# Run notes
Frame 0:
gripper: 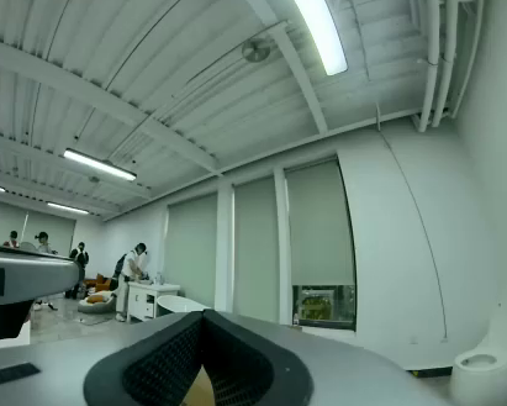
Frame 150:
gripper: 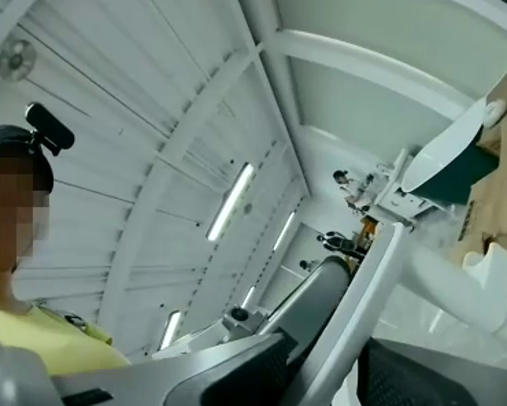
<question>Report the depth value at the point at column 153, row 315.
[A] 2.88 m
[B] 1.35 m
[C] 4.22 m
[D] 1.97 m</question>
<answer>A</answer>
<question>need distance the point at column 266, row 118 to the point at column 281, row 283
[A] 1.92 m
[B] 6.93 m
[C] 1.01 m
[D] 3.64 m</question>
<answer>D</answer>
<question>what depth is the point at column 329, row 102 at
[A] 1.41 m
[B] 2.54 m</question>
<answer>B</answer>
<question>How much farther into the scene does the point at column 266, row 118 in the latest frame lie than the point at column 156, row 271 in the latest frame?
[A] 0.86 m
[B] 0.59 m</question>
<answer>B</answer>
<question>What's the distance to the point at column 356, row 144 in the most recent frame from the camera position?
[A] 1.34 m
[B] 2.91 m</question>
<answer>B</answer>
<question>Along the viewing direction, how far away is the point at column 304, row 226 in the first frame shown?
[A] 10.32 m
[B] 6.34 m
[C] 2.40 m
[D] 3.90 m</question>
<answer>C</answer>
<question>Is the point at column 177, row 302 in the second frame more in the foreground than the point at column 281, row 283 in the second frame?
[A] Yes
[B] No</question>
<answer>A</answer>
